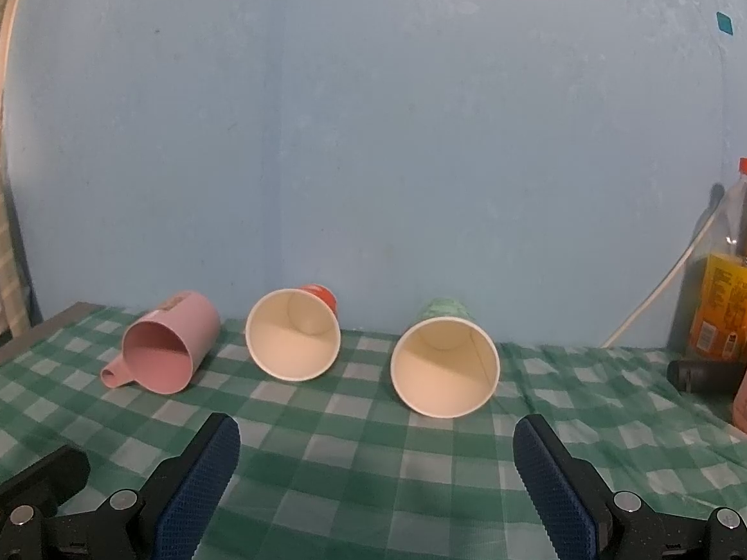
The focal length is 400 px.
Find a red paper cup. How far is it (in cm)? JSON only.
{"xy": [294, 336], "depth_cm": 42.6}
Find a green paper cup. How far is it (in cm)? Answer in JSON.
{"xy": [445, 365], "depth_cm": 36.6}
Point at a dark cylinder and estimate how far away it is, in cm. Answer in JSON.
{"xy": [706, 376], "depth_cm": 32.4}
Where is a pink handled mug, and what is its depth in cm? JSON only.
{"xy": [169, 345], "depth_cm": 37.7}
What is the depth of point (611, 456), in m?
0.261
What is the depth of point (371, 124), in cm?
38.6
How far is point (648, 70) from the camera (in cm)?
31.5
